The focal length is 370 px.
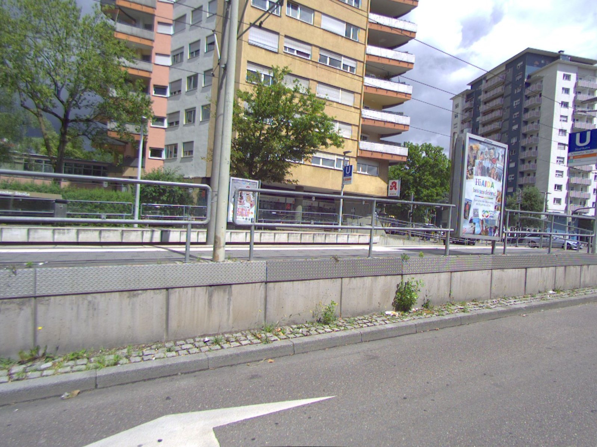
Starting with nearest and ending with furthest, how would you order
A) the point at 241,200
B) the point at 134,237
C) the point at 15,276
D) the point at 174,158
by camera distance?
the point at 15,276
the point at 134,237
the point at 241,200
the point at 174,158

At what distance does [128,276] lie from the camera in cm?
393

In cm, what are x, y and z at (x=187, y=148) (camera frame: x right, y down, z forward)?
(-948, -624, 3182)

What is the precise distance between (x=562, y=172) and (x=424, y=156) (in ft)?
177

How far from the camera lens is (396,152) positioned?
3355 cm

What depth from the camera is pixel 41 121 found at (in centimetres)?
3024

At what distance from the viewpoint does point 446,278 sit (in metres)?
6.45

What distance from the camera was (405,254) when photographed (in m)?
5.90

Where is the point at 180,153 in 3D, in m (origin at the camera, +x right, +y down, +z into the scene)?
(-10.25, -5.84, 32.19)

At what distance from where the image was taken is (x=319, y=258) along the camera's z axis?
5112 mm

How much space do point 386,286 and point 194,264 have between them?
3031 mm

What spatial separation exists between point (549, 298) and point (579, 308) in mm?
505

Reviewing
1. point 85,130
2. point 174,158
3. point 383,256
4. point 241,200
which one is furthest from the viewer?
point 174,158

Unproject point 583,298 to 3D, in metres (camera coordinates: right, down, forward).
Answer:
(6.19, 1.56, 7.80)

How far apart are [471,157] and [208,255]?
513 centimetres

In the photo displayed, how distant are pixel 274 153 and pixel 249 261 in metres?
22.3

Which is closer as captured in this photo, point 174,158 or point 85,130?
point 85,130

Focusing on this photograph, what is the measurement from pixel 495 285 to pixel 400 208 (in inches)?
1442

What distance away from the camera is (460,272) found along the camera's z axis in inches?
262

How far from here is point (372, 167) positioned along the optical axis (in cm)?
3551

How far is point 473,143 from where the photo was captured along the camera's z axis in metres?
6.85

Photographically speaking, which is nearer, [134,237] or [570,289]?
[570,289]

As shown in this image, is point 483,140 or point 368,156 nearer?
point 483,140
